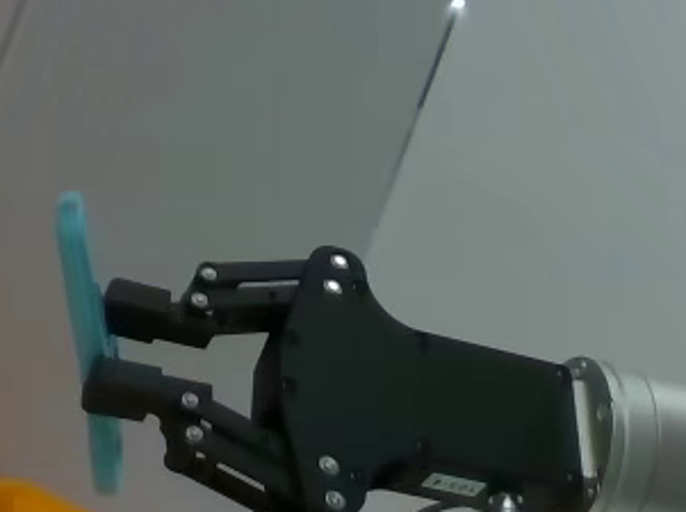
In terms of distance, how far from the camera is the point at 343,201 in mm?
876

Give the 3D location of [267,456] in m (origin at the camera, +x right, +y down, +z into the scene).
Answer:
(-0.020, 0.053, 0.370)

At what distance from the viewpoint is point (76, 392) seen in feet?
2.21

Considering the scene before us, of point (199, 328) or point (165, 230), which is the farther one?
point (165, 230)

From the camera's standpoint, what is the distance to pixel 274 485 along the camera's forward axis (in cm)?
36.8

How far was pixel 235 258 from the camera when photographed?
0.78m

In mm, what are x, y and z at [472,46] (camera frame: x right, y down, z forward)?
(87, -141, 927)

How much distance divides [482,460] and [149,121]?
0.33 meters

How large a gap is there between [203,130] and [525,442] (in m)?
0.36

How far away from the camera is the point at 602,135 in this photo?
88.5 centimetres

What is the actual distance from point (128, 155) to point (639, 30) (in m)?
0.39

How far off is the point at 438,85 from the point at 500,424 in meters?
0.57

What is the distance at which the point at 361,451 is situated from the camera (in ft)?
1.21

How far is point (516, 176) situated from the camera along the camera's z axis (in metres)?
0.90

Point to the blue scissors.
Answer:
(80,312)

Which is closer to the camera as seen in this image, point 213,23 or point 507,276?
point 213,23

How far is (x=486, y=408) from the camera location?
0.39 meters
